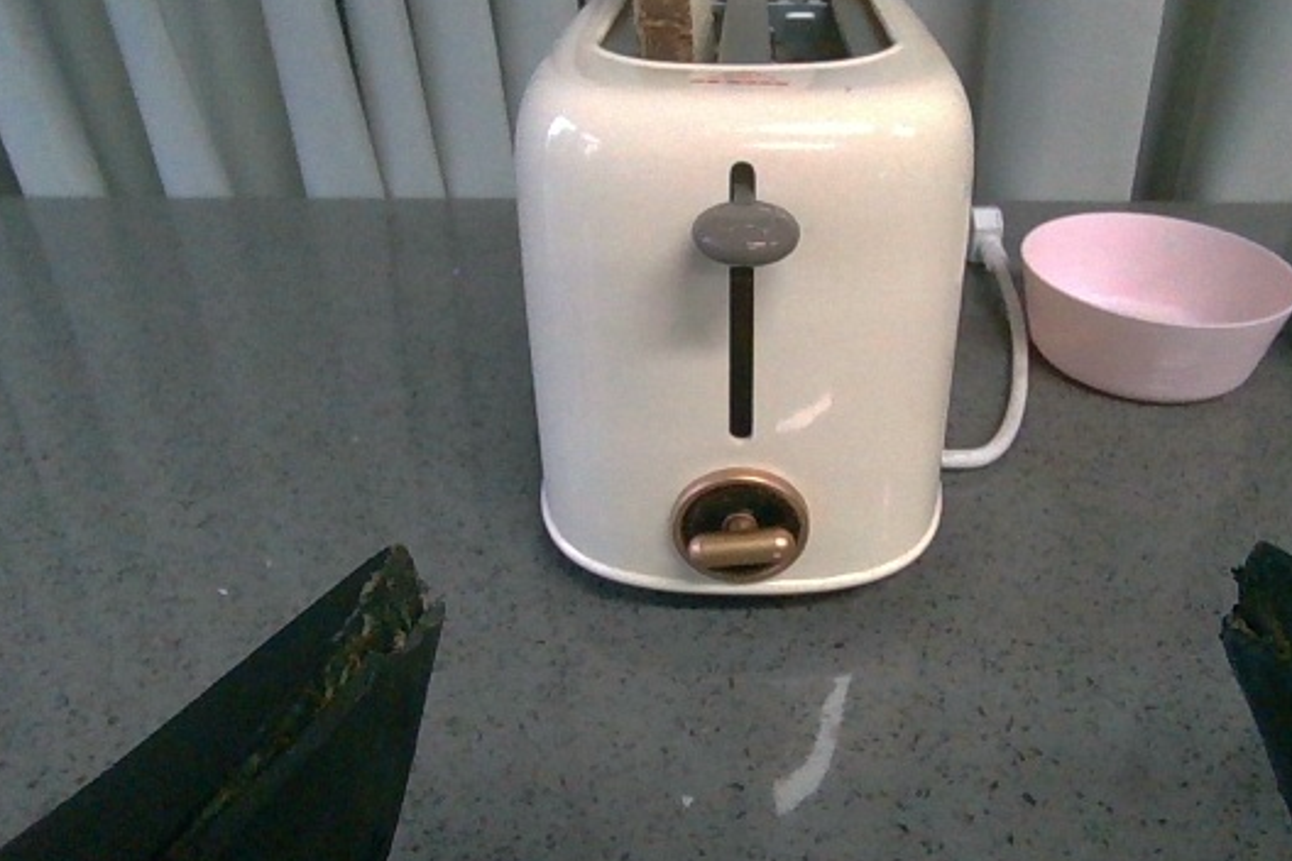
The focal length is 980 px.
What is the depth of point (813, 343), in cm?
25.5
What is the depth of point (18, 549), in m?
0.334
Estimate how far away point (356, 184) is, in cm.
62.3
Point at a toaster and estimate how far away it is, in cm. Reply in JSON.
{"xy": [745, 223], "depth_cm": 22.1}
